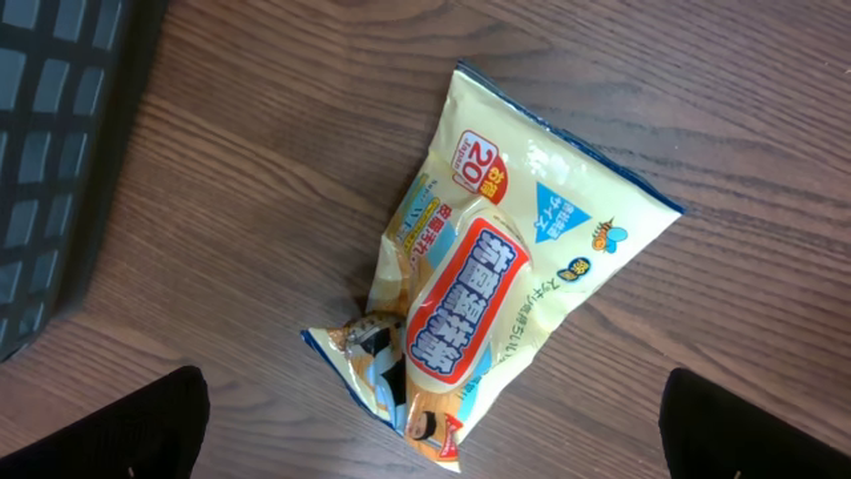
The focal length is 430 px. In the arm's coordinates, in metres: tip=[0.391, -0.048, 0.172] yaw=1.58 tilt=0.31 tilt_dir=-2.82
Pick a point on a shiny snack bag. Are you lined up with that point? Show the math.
Shiny snack bag: at (524, 220)
Going straight down, the gripper lands at: (449, 268)
Gap right in the image ~ 0.037 m
Gap up in the image ~ 0.026 m
Image right, in the arm's axes = (cos(yaw), sin(yaw)) = (cos(1.58), sin(1.58)) = (-0.009, 1.000)
Image up, in the arm's axes = (-sin(yaw), cos(yaw)) = (-1.000, -0.009)
Move = gap right * image right + gap up * image up = 0.037 * (-0.009, 1.000) + 0.026 * (-1.000, -0.009) = (-0.026, 0.037) m
New position = tip + move = (0.391, -0.048) + (-0.026, 0.037) = (0.365, -0.011) m
Length of the move = sqrt((-0.026)**2 + 0.037**2) = 0.045 m
Lined up (within 0.02 m)? 0.045 >= 0.02, so no
